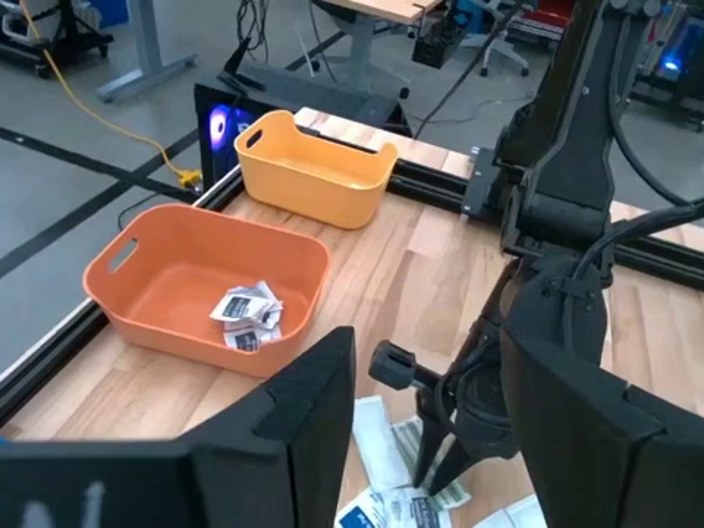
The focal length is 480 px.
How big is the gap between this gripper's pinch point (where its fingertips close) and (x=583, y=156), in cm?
28.4

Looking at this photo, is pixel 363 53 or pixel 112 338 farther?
pixel 363 53

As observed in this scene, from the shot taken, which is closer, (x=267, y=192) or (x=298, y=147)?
(x=267, y=192)

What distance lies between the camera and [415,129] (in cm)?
271.9

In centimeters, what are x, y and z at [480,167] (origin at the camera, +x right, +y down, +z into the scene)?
(20.7, -15.5, 75.2)

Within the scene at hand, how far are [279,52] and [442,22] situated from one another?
1338 millimetres

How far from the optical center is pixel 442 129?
9.104ft

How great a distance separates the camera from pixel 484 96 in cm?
322.1

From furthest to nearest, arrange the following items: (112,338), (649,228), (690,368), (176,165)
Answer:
(176,165)
(649,228)
(690,368)
(112,338)

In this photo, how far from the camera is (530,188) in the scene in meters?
0.339

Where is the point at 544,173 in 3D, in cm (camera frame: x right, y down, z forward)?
(14.0, -6.6, 33.5)

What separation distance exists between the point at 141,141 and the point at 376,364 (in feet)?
7.310

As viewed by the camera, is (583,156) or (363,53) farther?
(363,53)

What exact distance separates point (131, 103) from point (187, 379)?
2447mm

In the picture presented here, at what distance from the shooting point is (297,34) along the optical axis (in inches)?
127.15

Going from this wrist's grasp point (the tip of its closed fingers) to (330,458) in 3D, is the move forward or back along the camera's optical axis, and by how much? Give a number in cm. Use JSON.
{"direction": "back", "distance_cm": 2.8}

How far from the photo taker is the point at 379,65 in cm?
325.6

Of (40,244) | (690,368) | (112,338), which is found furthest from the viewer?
(40,244)

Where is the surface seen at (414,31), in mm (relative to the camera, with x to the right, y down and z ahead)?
(247, -913, 1850)

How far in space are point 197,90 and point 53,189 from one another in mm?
994

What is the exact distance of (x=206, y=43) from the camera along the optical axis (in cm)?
312.5

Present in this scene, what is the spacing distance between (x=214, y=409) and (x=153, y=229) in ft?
0.660

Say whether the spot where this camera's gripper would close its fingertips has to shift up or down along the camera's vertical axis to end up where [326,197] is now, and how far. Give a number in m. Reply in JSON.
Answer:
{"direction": "up", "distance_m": 0.105}

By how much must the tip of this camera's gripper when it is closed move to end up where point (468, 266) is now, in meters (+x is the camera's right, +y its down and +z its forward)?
(0.137, -0.017, 0.515)

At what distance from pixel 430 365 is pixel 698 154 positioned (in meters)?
3.434

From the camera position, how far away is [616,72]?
12.60 inches

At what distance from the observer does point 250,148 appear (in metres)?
0.664
